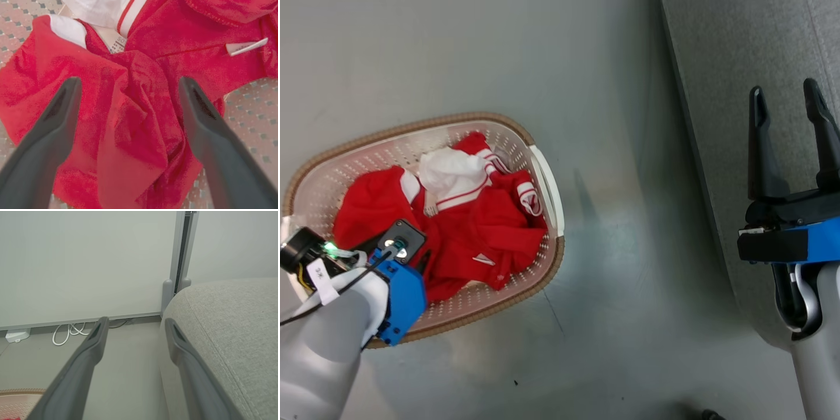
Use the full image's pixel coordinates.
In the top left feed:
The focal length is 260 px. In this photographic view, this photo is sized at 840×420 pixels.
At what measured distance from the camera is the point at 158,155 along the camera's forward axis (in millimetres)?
162

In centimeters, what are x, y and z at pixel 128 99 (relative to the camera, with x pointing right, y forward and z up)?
(-0.6, 15.8, 0.3)

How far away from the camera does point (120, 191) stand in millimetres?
162

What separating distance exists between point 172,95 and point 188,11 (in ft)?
0.204

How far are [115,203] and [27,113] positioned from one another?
3.48 inches

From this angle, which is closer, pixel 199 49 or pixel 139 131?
pixel 139 131

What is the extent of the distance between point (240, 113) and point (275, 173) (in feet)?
0.213

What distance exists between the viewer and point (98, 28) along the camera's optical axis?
0.771 feet

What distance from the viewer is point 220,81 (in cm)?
19.3

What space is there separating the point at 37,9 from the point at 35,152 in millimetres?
187

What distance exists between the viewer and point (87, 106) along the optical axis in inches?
6.98

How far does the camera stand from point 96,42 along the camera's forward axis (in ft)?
0.732

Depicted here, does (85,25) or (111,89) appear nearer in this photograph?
(111,89)

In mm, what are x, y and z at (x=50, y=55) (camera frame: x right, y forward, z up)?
(-66, 187, 37)

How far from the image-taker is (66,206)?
0.200 m

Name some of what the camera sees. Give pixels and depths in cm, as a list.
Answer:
- clothing [201, 27]: 17.9 cm

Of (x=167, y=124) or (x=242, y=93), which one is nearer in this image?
(x=167, y=124)

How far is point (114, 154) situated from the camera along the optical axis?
152 millimetres
